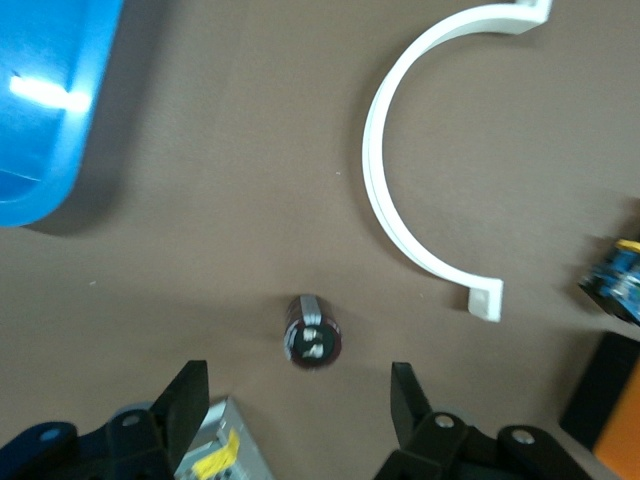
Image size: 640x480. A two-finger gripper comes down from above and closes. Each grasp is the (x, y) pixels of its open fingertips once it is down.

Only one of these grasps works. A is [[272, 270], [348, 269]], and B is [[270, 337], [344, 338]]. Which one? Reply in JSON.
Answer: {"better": "B", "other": "misses"}

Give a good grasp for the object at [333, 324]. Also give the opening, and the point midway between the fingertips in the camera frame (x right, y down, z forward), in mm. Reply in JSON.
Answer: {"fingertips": [[265, 334], [351, 317]], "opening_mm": 51, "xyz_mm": [-8, 48, 226]}

